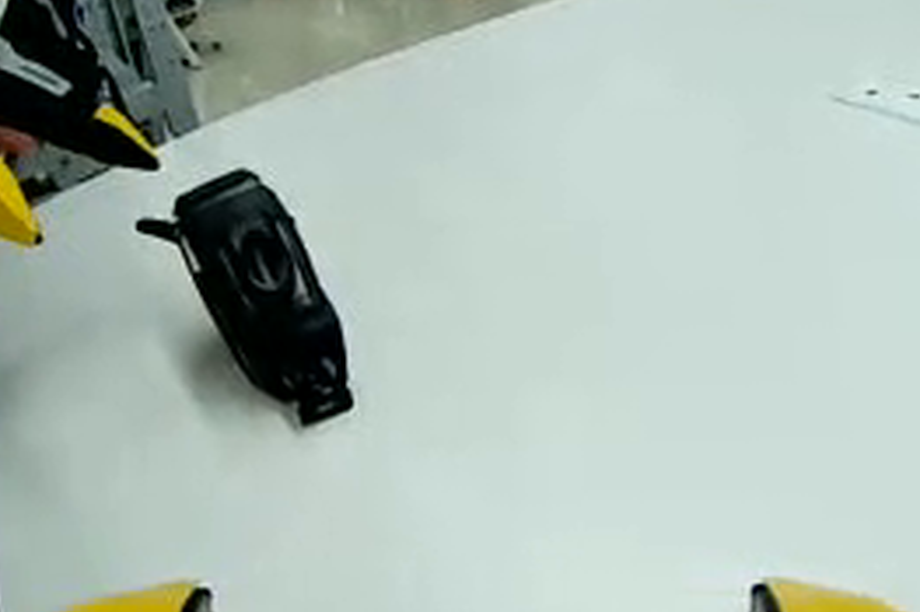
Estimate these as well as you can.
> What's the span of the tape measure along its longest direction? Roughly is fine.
11 cm
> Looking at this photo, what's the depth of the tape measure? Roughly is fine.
29 cm
